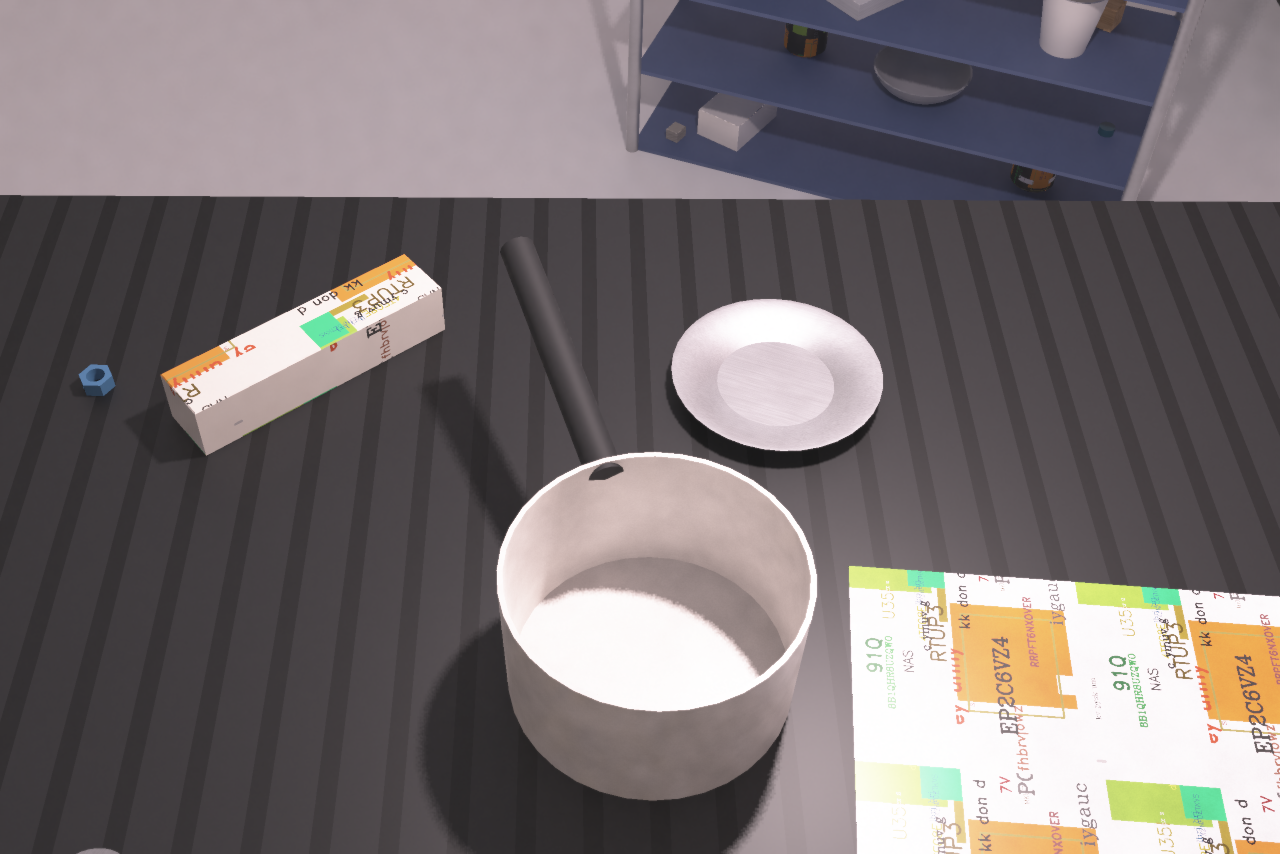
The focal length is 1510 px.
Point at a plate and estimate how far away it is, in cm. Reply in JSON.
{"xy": [777, 374], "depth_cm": 103.1}
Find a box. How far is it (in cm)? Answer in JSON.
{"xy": [303, 353], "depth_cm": 98.0}
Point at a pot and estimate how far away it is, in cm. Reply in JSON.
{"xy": [645, 599], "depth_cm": 90.1}
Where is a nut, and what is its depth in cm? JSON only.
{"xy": [95, 375], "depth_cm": 101.1}
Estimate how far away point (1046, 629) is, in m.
0.90
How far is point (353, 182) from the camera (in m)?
2.27
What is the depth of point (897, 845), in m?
0.80
